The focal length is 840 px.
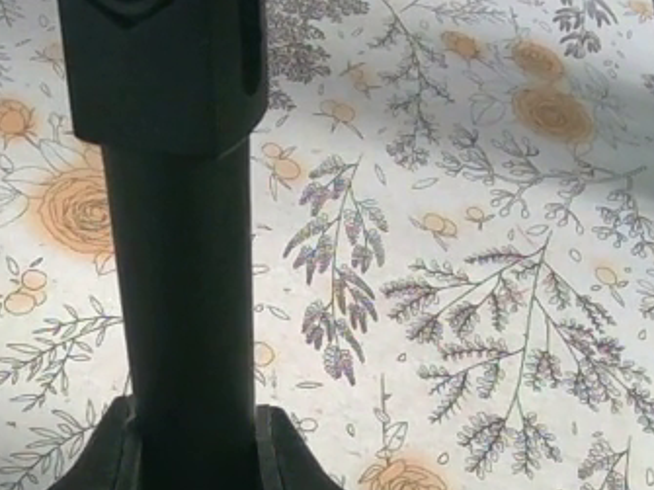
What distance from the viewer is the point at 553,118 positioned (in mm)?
403

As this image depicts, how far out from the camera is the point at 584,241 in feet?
1.15

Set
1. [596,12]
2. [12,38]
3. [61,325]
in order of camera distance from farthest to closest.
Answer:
[596,12] → [12,38] → [61,325]

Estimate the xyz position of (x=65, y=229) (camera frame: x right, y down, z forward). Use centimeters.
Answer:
(-8.9, -0.5, 27.8)

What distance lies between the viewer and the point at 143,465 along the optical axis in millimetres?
109

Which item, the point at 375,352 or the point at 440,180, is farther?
the point at 440,180

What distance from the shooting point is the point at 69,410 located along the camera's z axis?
23.3cm

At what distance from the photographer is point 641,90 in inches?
17.30

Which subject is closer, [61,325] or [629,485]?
[61,325]

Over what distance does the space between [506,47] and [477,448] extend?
233 millimetres

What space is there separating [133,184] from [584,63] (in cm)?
38.8

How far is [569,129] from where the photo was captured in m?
0.40

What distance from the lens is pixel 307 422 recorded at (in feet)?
0.83

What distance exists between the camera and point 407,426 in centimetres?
26.4

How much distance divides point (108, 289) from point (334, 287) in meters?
0.08

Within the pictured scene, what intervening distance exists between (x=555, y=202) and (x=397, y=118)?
0.244 ft

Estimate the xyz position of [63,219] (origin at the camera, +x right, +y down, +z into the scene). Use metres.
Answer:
(-0.090, -0.009, 0.280)

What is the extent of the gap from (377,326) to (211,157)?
0.20 m

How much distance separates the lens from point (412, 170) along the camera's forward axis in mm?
350

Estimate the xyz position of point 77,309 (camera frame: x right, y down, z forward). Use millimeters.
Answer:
(-79, 20, 258)

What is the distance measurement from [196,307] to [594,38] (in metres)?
0.41

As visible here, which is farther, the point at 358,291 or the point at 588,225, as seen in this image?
the point at 588,225

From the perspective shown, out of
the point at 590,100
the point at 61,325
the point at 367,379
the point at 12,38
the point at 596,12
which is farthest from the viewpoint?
the point at 596,12
